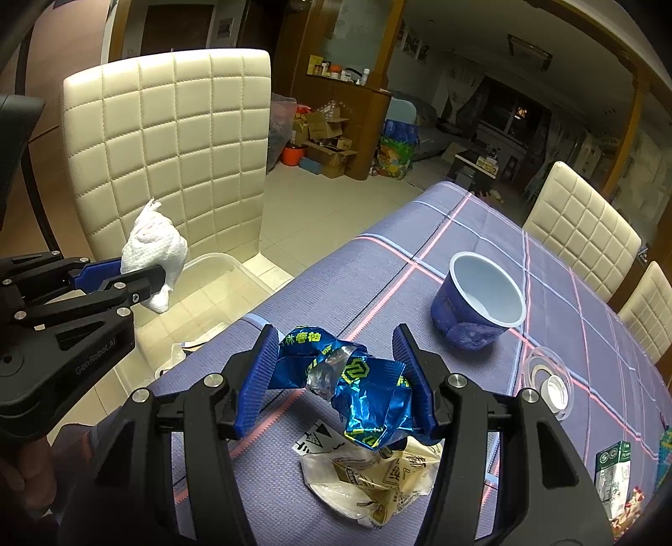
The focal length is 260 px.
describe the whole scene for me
A gripper with blue finger pads is holding a crumpled blue foil wrapper over a table with a checked blue-purple cloth. A cup, a round clear plastic item and another crumpled wrapper are also on the table, with cream padded chairs around it. A second gripper on the left holds a crumpled white tissue near a clear plastic bin, and there are cardboard boxes and a sitting area in the background.
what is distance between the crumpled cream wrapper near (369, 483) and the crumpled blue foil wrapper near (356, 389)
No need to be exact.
Roughly 6 cm.
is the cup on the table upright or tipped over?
upright
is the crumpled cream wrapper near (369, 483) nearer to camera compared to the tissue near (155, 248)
yes
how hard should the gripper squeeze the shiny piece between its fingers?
lightly, it's thin and crumples easily
